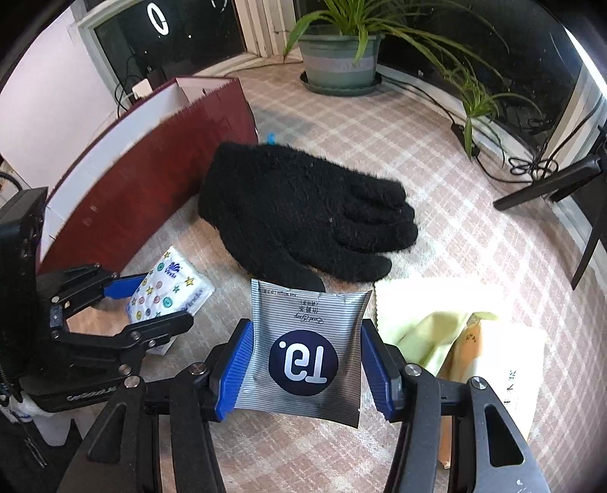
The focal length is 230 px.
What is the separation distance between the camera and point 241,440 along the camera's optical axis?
5.67 inches

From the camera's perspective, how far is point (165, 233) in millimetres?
239

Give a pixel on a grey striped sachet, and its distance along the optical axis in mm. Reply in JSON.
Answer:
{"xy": [307, 348], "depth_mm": 109}

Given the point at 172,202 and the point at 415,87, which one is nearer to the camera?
the point at 172,202

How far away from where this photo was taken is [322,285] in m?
0.18

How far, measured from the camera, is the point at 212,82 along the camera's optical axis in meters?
0.21

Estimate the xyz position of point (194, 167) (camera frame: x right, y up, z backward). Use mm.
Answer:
(-125, 110, -229)

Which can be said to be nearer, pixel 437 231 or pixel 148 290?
pixel 148 290

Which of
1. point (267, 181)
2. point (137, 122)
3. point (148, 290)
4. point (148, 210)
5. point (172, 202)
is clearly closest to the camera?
point (148, 290)

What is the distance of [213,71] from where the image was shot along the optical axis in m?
0.45

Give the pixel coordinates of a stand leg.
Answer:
[546, 186]

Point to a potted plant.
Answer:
[341, 57]

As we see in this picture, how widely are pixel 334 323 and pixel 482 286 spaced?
16.0cm

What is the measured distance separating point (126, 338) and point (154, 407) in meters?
0.07

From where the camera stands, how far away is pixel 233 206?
19.4 centimetres

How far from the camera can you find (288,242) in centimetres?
19.3

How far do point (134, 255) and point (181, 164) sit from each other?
0.12m

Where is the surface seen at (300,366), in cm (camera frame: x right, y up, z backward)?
(-0.2, -5.1, -10.8)

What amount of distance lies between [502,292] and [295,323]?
0.20m

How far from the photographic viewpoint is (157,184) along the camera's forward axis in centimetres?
20.4
